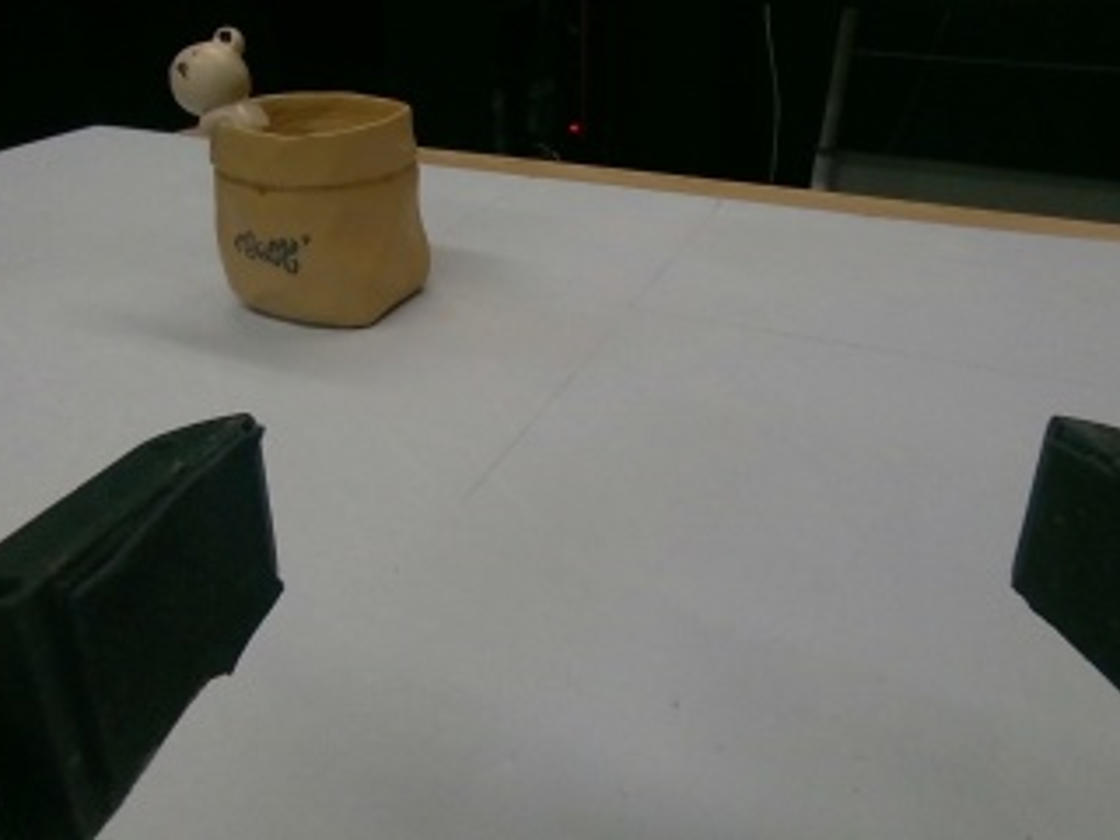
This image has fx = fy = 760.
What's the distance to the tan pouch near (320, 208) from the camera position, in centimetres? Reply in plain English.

From the lens, the tan pouch near (320, 208) is about 27.8 cm away.

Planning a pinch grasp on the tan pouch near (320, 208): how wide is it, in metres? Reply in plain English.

The estimated width of the tan pouch near (320, 208) is 0.077 m.

